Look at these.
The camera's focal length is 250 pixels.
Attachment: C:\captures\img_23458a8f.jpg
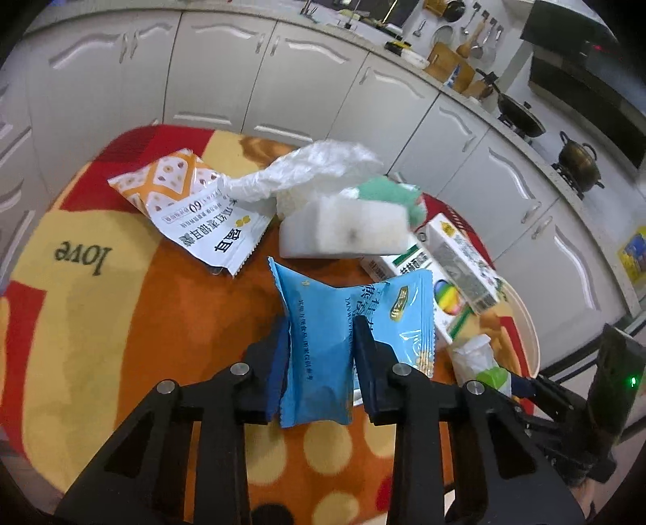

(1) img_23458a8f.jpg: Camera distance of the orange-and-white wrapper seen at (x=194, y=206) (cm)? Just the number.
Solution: 16.4
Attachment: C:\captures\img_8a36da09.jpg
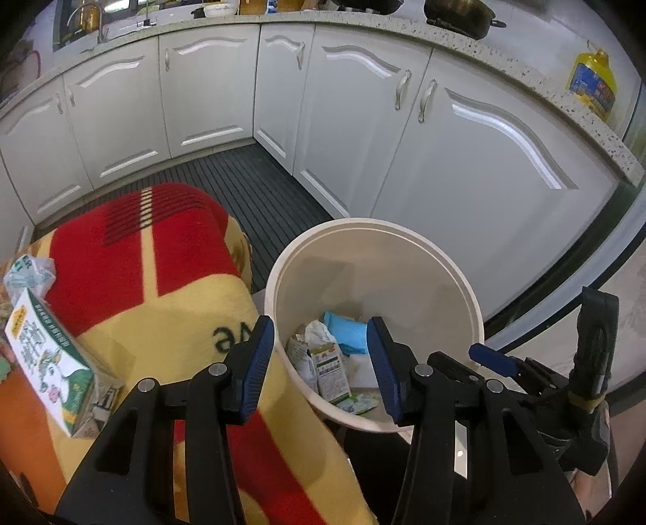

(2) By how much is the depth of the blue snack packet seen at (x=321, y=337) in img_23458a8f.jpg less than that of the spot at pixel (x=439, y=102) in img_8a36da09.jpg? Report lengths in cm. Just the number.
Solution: 28.3
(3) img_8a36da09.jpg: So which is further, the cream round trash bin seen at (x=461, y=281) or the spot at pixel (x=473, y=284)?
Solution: spot at pixel (x=473, y=284)
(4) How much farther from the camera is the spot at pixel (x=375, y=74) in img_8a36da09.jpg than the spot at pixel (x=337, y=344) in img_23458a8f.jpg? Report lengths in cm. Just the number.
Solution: 37.2
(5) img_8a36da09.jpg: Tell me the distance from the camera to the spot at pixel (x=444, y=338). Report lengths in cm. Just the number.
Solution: 32.0
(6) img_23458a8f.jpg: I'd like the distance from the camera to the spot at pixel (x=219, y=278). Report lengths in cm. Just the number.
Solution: 16.1
